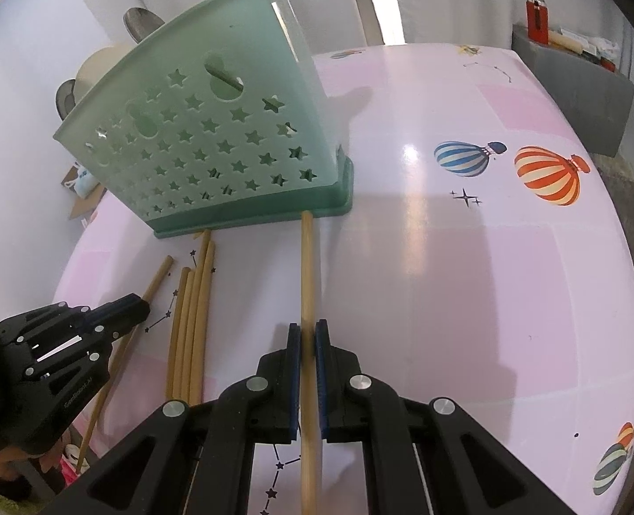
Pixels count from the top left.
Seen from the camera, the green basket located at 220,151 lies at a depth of 13.2 centimetres.
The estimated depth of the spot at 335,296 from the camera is 14.0 centimetres.
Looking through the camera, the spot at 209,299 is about 16.5 centimetres away.
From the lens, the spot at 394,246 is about 14.5 centimetres away.
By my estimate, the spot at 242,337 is 14.4 centimetres from the camera.
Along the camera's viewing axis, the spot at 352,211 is 16.6 centimetres out.
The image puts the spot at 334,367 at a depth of 8.6 centimetres.
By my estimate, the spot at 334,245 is 15.7 centimetres from the camera.
